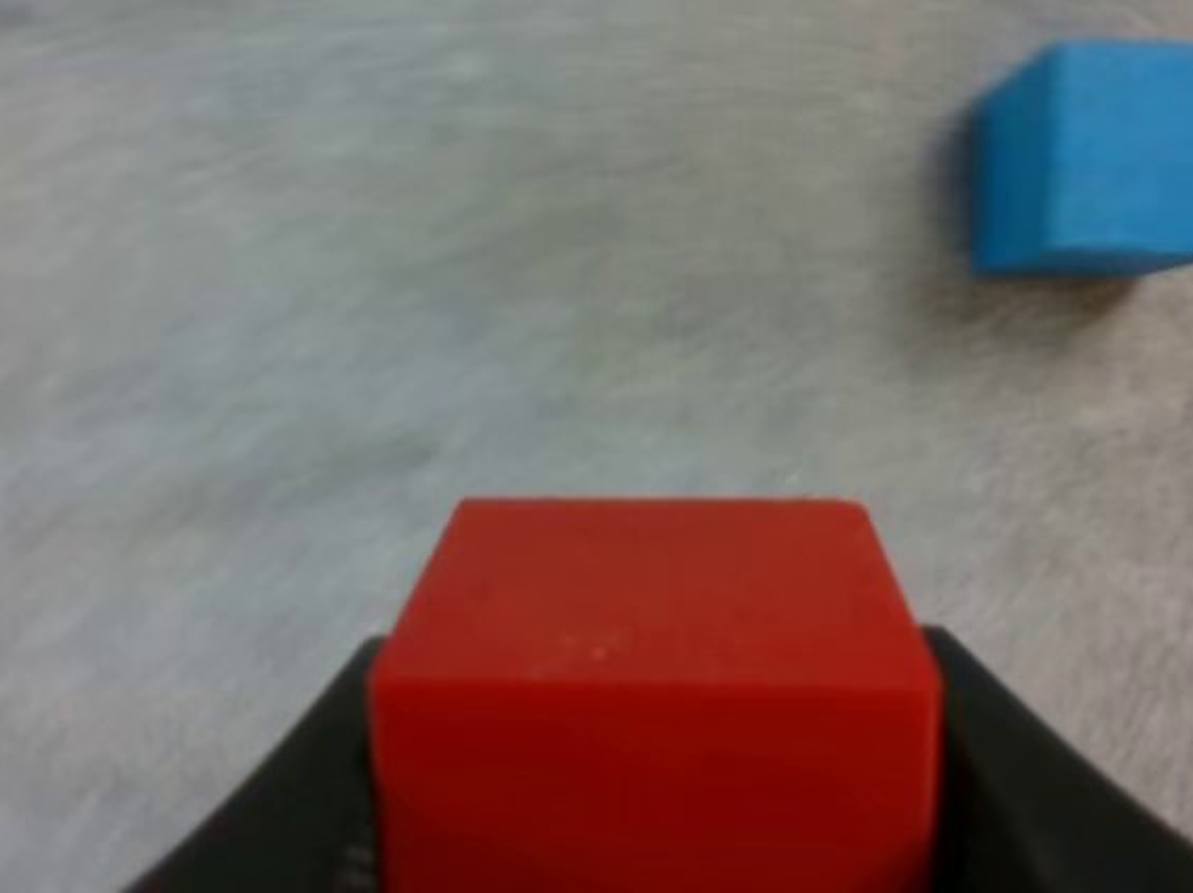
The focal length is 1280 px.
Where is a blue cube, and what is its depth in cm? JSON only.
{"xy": [1111, 138], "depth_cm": 24.5}
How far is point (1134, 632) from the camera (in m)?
0.287
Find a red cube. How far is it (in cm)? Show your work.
Location: (634, 697)
Edges: (370, 696), (938, 696)
Apparent size = 938 - 370 = 568 px
Actual size ≈ 4.1 cm
Distance from the camera = focal length · actual size / apparent size = 1280 · 4.1 / 568 = 9.2 cm
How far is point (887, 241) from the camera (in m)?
0.280
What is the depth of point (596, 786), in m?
0.094
